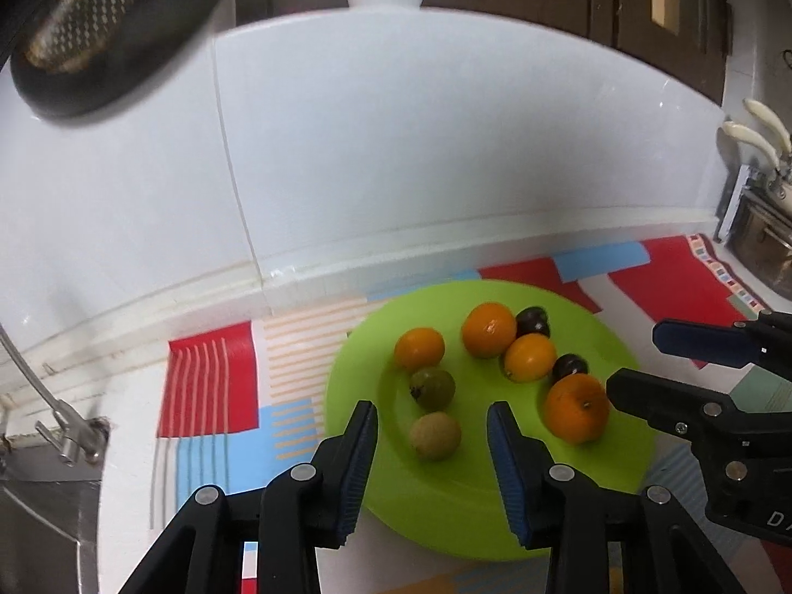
(1) Seen from the reverse side of a transparent slide of this photo, which side of the big orange at [578, 408] is the tan round fruit at [435, 435] on: left or right?
Solution: right
(2) If the camera were centred on the big orange at [578, 408] and should pan to centre the tan round fruit at [435, 435], which pan direction would be an error, right or left?
Solution: right
